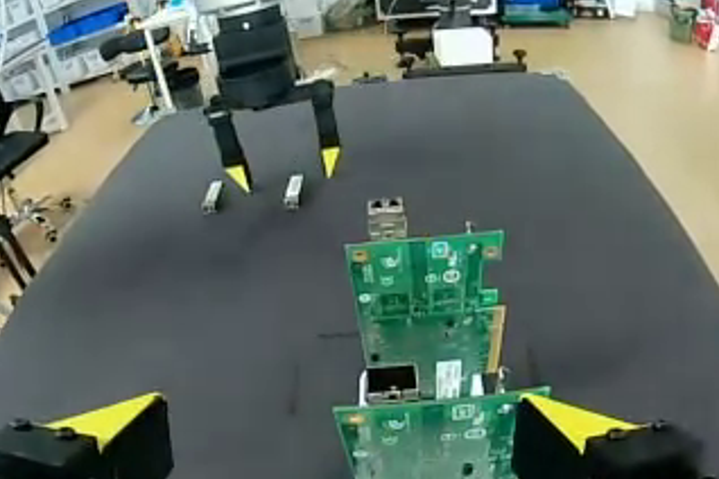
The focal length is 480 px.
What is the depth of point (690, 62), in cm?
256.6
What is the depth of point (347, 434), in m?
0.141
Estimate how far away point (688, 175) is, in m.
1.617
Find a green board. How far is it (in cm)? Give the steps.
Position in the image: (426, 308)
Edges: (359, 323), (499, 311)
Size in the image = sqrt((499 - 359)^2 + (323 - 311)^2) = 141 px
Actual size ≈ 6.5 cm
Depth = focal length * actual size / size in the image = 480 * 6.5 / 141 = 22.1 cm
